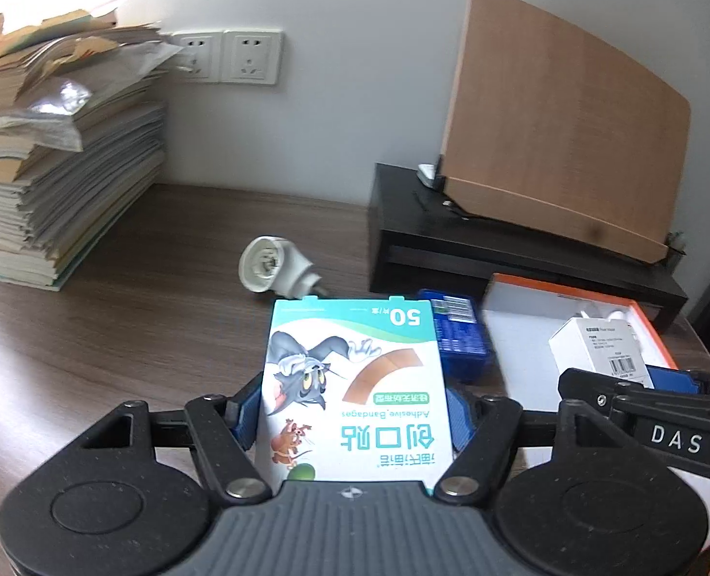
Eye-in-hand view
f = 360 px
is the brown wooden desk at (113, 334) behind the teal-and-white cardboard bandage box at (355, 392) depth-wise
Yes.
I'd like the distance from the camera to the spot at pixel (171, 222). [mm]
Around 432 mm.
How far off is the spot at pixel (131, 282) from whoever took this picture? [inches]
Somewhere near 13.0 in.
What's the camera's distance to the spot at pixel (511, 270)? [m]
Its depth is about 0.384 m.
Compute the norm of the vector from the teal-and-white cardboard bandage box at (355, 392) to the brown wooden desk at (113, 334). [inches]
~10.5 in
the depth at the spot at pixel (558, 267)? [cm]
Estimated at 35.4 cm.
